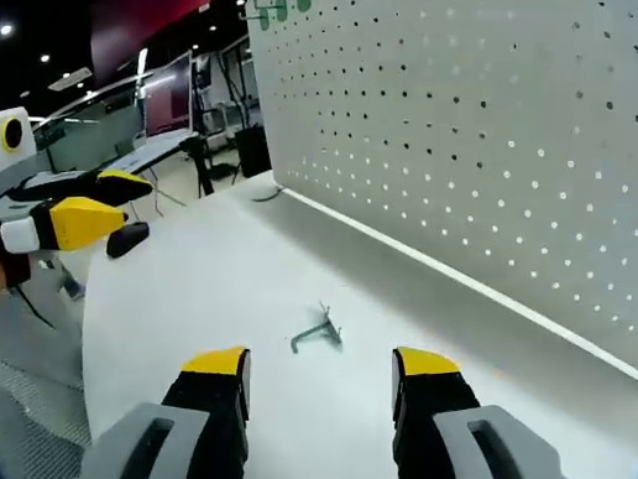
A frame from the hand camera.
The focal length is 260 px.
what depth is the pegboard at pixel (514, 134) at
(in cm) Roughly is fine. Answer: Approximately 14 cm
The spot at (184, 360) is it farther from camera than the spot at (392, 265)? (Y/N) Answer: N
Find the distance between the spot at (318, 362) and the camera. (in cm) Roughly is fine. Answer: Approximately 20 cm
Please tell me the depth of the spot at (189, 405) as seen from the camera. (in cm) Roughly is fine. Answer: Approximately 6 cm
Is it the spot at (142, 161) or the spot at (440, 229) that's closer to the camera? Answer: The spot at (440, 229)
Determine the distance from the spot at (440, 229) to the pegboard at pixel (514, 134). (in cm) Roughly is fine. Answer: Approximately 12 cm
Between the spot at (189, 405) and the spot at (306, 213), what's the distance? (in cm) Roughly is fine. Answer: Approximately 35 cm
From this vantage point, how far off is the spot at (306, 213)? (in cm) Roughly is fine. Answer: Approximately 40 cm
